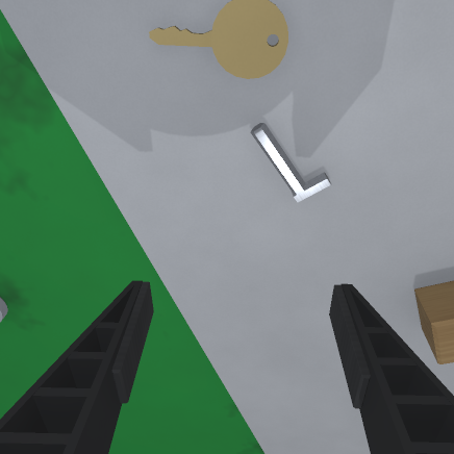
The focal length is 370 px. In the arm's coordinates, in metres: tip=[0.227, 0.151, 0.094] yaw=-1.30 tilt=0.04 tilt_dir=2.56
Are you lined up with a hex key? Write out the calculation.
Hex key: at (286, 166)
Spot straight below the gripper: (246, 197)
Gap right in the image ≈ 0.016 m
Gap up in the image ≈ 0.019 m
Image right, in the arm's axes = (cos(yaw), sin(yaw)) = (cos(-1.30), sin(-1.30)) = (0.267, -0.964)
Image up, in the arm's axes = (-sin(yaw), cos(yaw)) = (0.964, 0.267)
Move = gap right × image right + gap up × image up = 0.016 × (0.267, -0.964) + 0.019 × (0.964, 0.267) = (0.023, -0.010) m
New position = tip + move = (0.227, 0.151) + (0.023, -0.010) = (0.250, 0.141) m
Distance to move = √(0.023² + (-0.010)²) = 0.025 m
Lined up (within 0.02 m)? 0.025 ≥ 0.02, so no
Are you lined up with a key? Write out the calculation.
Key: at (237, 36)
Spot straight below the gripper: (246, 197)
Gap right in the image ≈ -0.004 m
Gap up in the image ≈ 0.065 m
Image right, in the arm's axes = (cos(yaw), sin(yaw)) = (cos(-1.30), sin(-1.30)) = (0.267, -0.964)
Image up, in the arm's axes = (-sin(yaw), cos(yaw)) = (0.964, 0.267)
Move = gap right × image right + gap up × image up = -0.004 × (0.267, -0.964) + 0.065 × (0.964, 0.267) = (0.062, 0.021) m
New position = tip + move = (0.227, 0.151) + (0.062, 0.021) = (0.289, 0.172) m
Distance to move = √(0.062² + 0.021²) = 0.065 m
Lined up (within 0.02 m)? 0.065 ≥ 0.02, so no
